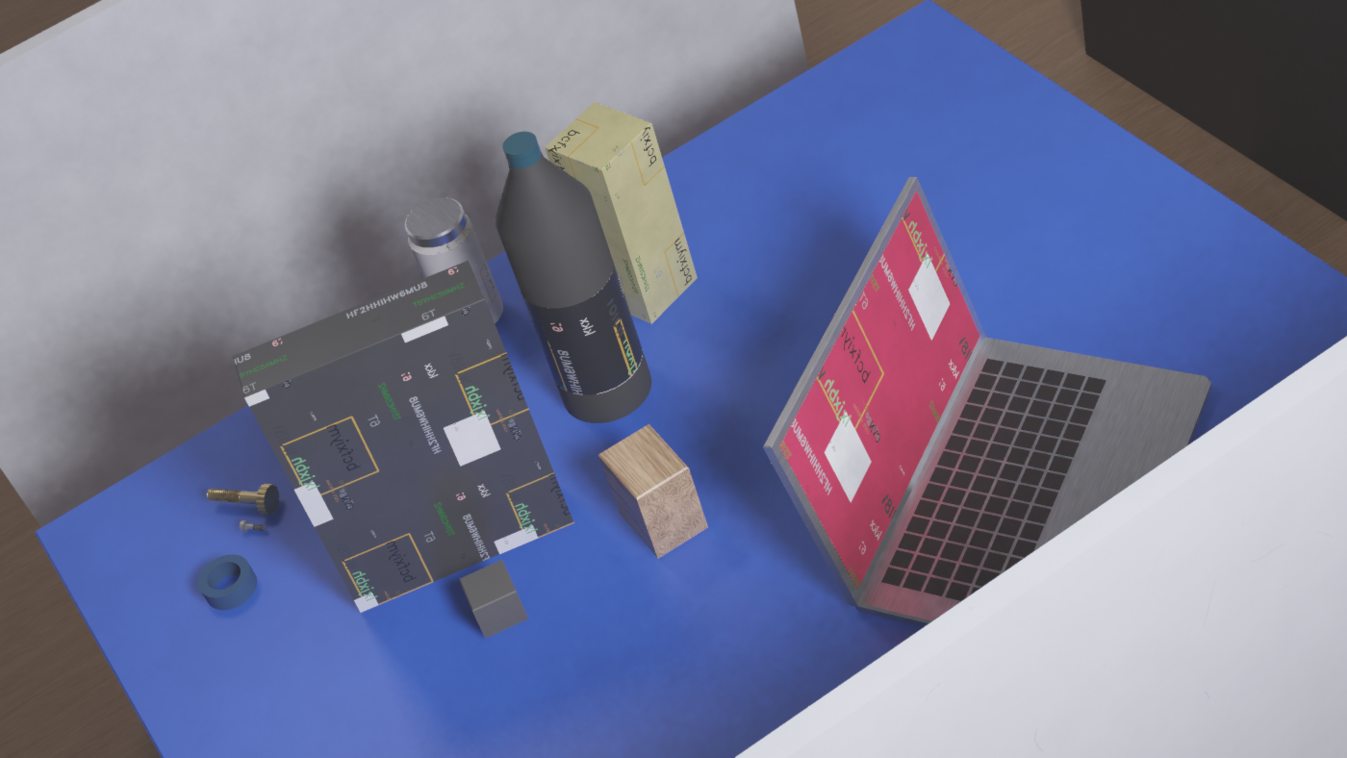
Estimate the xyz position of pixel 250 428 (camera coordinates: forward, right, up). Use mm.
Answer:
(2064, -418, -49)

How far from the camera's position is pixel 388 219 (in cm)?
248.5

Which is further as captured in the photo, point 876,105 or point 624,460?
point 876,105

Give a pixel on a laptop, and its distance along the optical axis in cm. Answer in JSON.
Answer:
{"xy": [955, 432], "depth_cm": 184.3}

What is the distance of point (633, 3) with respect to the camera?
2509 millimetres

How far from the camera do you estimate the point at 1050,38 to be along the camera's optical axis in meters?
3.22

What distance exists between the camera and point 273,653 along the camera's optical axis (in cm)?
185.8

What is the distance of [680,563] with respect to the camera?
1826mm

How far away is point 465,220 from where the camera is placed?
2.01m

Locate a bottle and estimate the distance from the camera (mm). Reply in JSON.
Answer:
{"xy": [570, 286], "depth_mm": 1837}

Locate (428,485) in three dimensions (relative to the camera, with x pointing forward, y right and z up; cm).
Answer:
(179.4, -21.0, -9.1)

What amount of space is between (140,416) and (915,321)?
3.461ft

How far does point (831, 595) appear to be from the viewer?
69.52 inches

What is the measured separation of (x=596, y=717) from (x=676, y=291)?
491 millimetres

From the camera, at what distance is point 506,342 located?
2.07 metres

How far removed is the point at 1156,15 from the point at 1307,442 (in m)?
1.73

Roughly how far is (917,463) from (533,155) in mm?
425

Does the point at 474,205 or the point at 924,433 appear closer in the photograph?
the point at 924,433

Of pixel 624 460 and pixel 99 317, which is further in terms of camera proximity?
pixel 99 317
